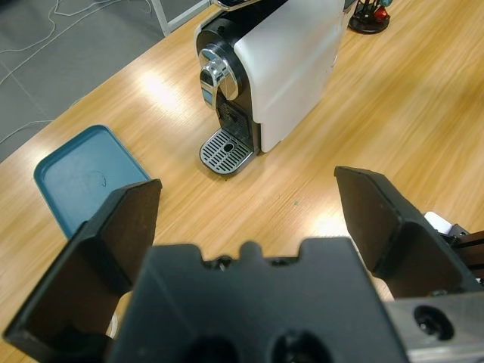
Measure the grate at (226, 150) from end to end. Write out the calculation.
Actual size ~ 7.6 cm
Endpoints: (212, 170), (236, 138)
Size in the image = sqrt((236 - 212)**2 + (170 - 138)**2) = 40 px
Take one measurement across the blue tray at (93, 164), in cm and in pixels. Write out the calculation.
Actual size ~ 17.1 cm
Endpoints: (48, 203), (125, 148)
Size in the image = sqrt((125 - 48)**2 + (203 - 148)**2) = 95 px
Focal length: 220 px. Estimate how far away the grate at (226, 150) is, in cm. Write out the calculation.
Depth = focal length * actual size / size in the image = 220 * 7.6 / 40 = 41.8 cm
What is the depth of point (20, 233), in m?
0.401
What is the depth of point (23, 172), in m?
0.448
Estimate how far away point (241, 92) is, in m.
0.285
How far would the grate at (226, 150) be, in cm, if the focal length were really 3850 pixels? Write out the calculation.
Depth = focal length * actual size / size in the image = 3850 * 7.6 / 40 = 731.5 cm
